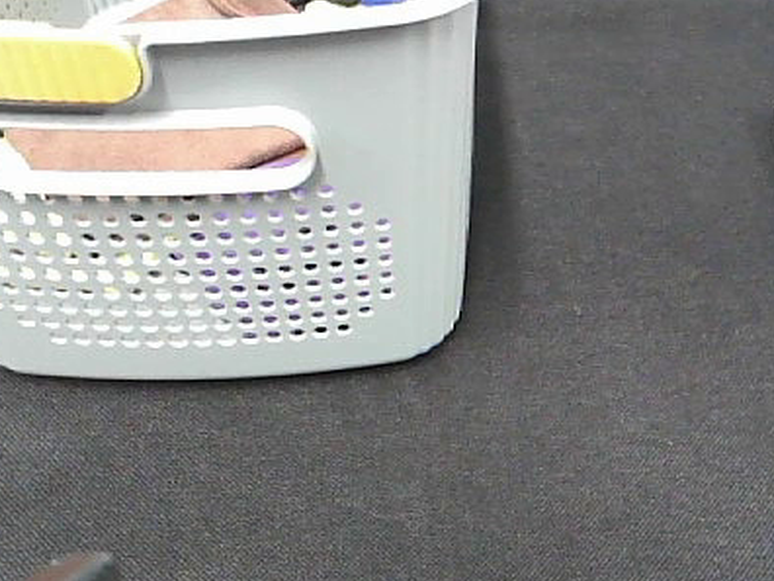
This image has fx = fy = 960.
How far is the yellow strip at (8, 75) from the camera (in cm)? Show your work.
Actual size ≈ 1.9 cm
Opposite edges: (8, 101), (10, 36)
Apparent size = √((10 - 8)² + (101 - 36)²) = 65 px
Distance from the camera = focal length · actual size / apparent size = 960 · 1.9 / 65 = 28.1 cm
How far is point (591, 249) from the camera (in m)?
0.497
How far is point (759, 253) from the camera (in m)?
0.500
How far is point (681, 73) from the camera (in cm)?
60.3
